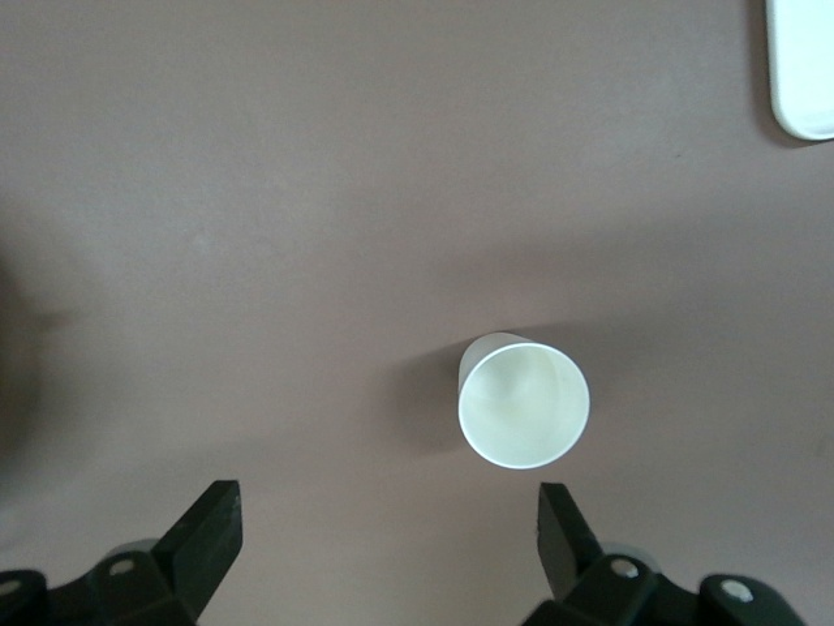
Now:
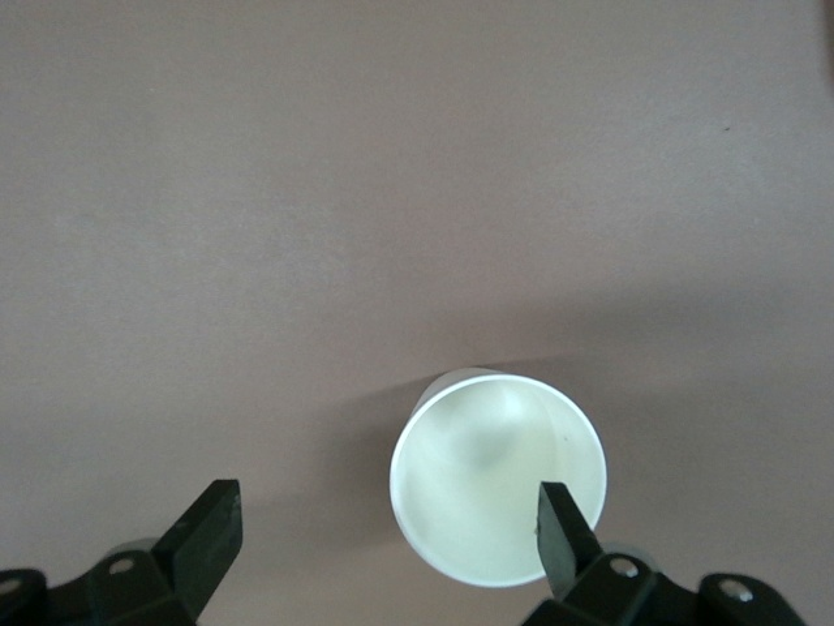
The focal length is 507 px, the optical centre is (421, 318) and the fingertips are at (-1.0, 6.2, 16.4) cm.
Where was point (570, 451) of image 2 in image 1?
[568, 388]
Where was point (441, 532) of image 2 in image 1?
[485, 440]
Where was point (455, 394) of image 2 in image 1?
[489, 360]
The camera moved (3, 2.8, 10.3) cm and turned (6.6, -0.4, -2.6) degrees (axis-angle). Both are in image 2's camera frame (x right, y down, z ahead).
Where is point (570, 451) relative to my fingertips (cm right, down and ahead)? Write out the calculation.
Match in image 1: (568, 388)
Lens distortion: small
Corrected for the turn = (568, 388) rotated by (-6.6, 0.4, 2.6) degrees = (571, 456)
Shift in y = 456 - 451 = 5 px, too small to triangulate
Estimated depth ~ 21.0 cm
Right of the camera = (x - centre x) * depth / focal length = (570 - 421) * 21.0 / 507 = 6.2 cm
Down from the camera = (y - centre y) * depth / focal length = (451 - 318) * 21.0 / 507 = 5.5 cm
From the fingertips = (right, down, depth) - fingertips = (6.2, 5.5, 21.0) - (-1.0, 6.2, 16.4) = (7.2, -0.7, 4.6) cm
Between the fingers? no
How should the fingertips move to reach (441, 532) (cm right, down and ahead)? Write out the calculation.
Match in image 1: (485, 440)
Lens distortion: small
Corrected for the turn = (485, 440) rotated by (-6.6, 0.4, 2.6) degrees = (484, 507)
Shift in x = 484 - 441 = 43 px
Pixels from centre = 484 - 421 = 63 px
Depth = (focal length * move right - pixels from centre * move ahead) / shift = (507 * 3 - 63 * 10.3) / 43 = (1521 - 648.9) / 43 = 872.1 / 43 = 20.3 cm
Right of the camera = (x - centre x) * depth / focal length = (441 - 421) * 20.3 / 507 = 0.8 cm
Down from the camera = (y - centre y) * depth / focal length = (532 - 318) * 20.3 / 507 = 8.6 cm
From the fingertips = (right, down, depth) - fingertips = (0.8, 8.6, 20.3) - (-1.0, 6.2, 16.4) = (1.8, 2.4, 3.9) cm
Between the fingers? no
